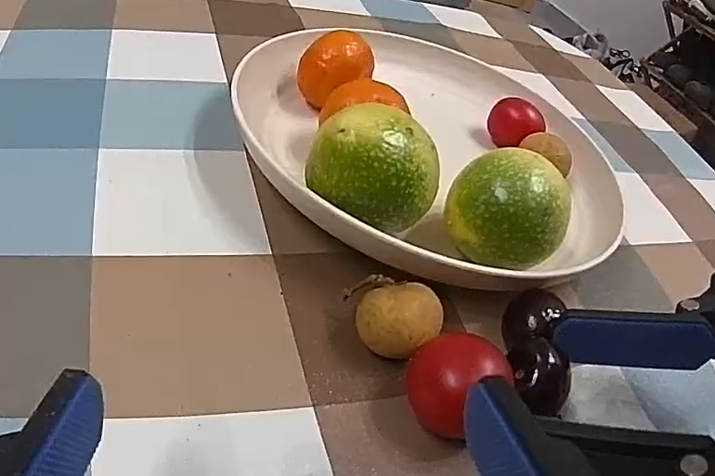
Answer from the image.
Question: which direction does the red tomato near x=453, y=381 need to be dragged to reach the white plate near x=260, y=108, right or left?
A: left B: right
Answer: A: left

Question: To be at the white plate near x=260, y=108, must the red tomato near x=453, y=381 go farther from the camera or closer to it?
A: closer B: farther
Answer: B: farther

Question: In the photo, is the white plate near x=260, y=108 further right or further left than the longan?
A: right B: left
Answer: B: left

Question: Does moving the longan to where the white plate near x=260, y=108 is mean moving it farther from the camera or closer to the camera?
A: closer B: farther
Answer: B: farther

